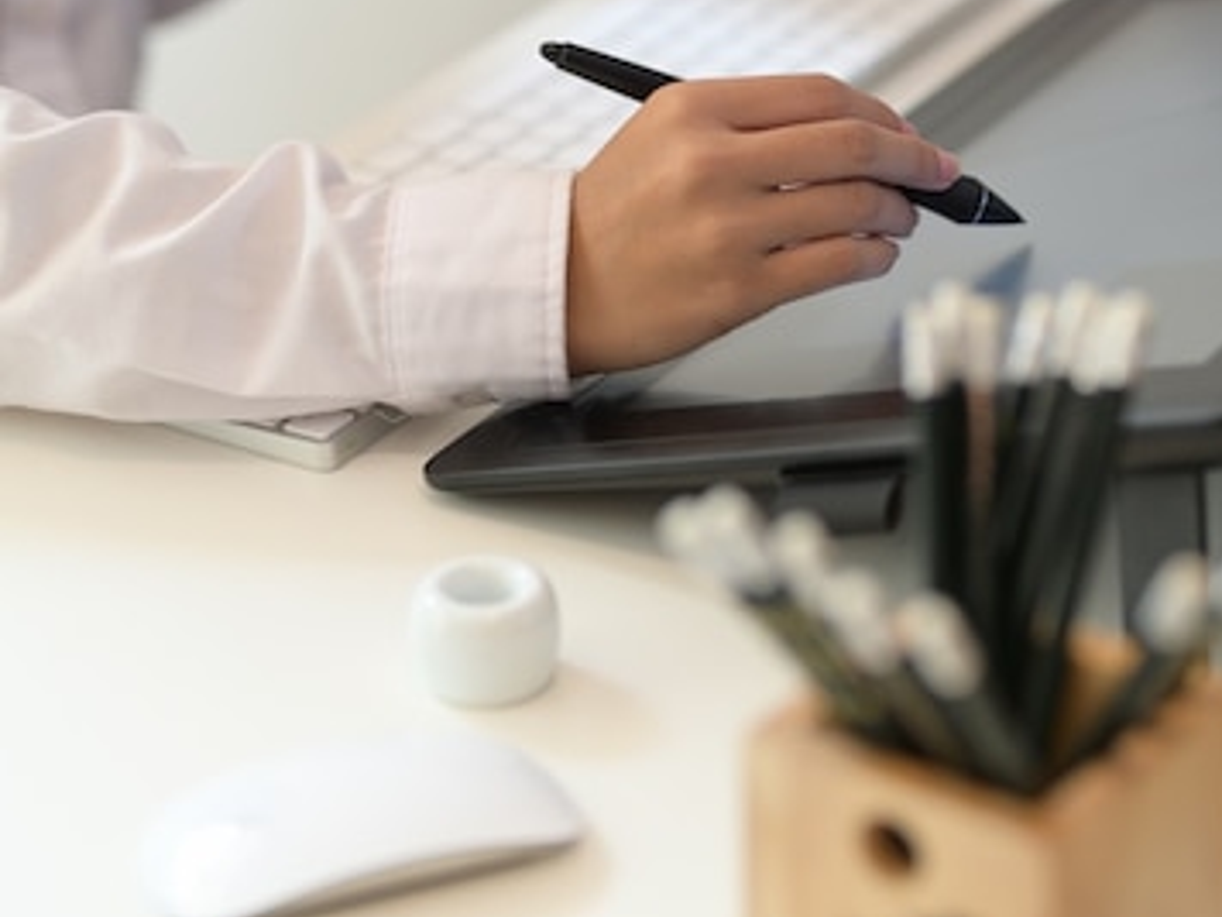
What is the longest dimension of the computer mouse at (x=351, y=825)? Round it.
0.1m
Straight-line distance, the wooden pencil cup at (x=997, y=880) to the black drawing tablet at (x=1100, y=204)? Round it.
0.4m
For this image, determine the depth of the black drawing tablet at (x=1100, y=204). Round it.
1.4m
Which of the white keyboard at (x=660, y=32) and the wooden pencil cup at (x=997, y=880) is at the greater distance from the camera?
the white keyboard
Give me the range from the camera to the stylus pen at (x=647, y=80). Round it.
1.4m
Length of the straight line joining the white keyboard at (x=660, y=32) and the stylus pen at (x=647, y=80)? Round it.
0.2m
